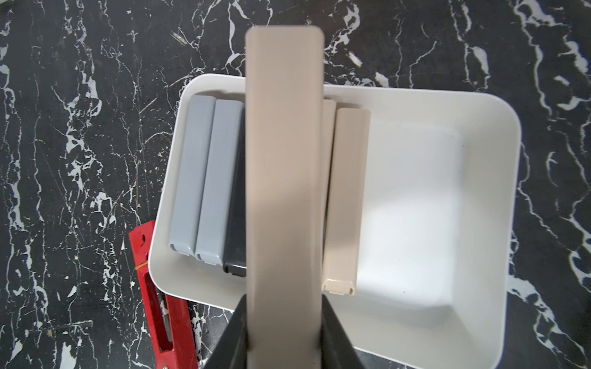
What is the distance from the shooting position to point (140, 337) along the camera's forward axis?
0.728 feet

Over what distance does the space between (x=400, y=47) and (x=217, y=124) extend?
7.52 inches

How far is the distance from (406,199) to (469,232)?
0.166ft

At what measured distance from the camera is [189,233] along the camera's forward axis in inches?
7.29

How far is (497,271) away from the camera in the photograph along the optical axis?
0.457 ft

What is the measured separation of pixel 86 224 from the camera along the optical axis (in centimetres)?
24.7

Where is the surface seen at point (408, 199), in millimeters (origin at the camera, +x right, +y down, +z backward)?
(109, 12, -187)

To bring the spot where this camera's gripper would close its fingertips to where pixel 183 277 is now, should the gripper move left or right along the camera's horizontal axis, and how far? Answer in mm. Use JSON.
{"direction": "left", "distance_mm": 95}

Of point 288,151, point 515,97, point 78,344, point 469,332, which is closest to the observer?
point 288,151

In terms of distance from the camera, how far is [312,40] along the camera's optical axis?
0.209 feet

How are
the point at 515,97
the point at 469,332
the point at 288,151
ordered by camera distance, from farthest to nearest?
1. the point at 515,97
2. the point at 469,332
3. the point at 288,151

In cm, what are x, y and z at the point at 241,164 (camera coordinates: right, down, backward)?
(-4.1, -1.8, -18.2)

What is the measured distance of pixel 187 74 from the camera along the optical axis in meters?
0.244

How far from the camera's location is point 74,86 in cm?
27.2

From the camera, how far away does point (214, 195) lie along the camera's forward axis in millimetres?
182

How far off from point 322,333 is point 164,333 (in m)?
0.196

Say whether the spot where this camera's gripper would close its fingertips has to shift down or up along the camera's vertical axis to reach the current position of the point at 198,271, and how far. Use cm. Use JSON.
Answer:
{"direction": "down", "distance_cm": 2.5}

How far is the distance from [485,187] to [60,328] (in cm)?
45.0

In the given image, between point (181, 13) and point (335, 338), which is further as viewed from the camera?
point (181, 13)

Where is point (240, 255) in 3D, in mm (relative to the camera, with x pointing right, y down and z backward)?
(-40, 54, -175)

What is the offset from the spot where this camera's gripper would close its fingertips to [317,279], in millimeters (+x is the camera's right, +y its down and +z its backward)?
(9, -22, 28)

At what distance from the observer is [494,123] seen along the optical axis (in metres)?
0.153

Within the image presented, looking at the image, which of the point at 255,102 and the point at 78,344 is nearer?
the point at 255,102

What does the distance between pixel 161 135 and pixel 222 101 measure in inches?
4.13

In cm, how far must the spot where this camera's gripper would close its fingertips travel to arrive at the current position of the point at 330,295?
11.2

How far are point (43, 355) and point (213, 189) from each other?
11.45 inches

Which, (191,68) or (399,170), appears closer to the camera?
(399,170)
